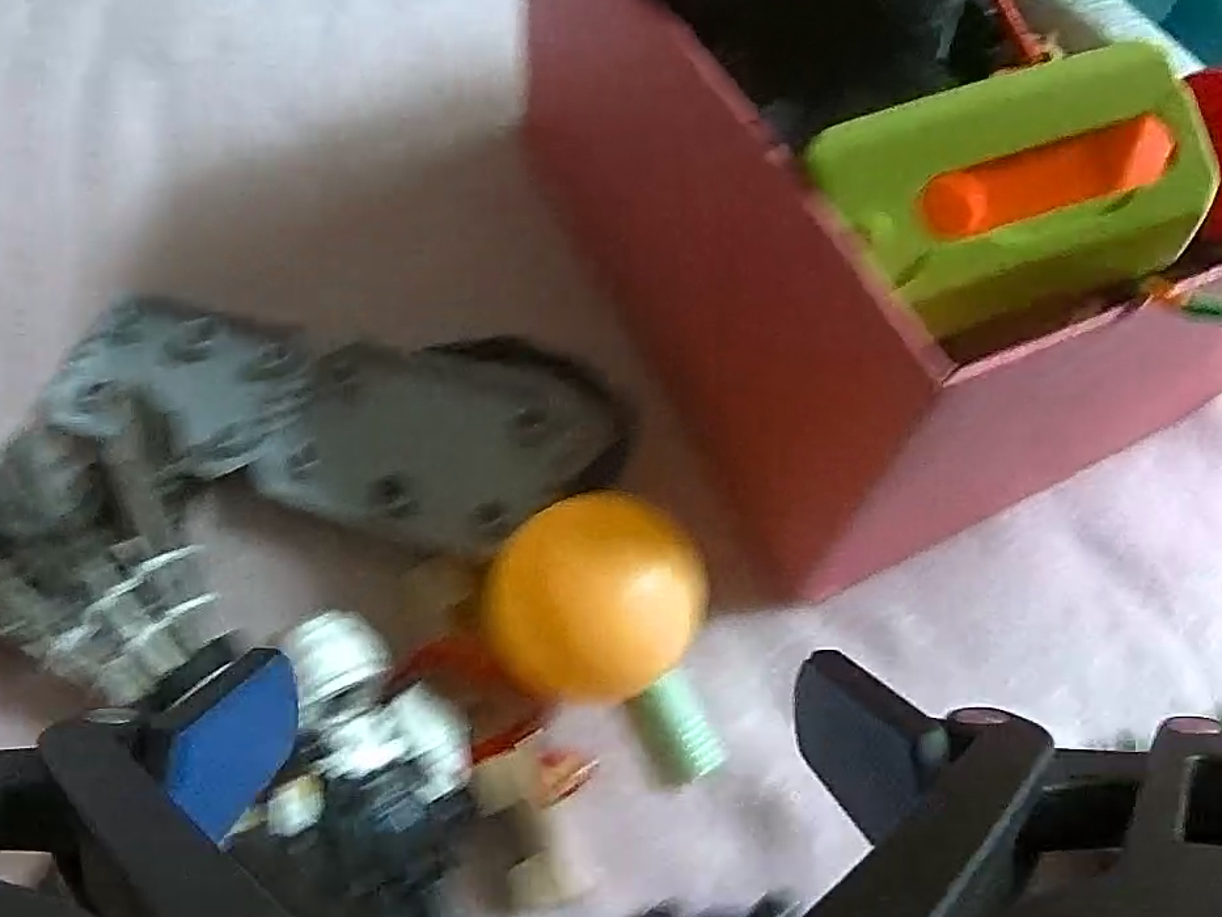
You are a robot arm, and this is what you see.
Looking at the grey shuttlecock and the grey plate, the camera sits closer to the grey shuttlecock.
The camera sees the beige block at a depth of 17.9 cm.
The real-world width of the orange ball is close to 4.2 cm.
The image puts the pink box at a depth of 19.4 cm.
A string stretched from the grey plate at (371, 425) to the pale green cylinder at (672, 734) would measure 9.4 cm.
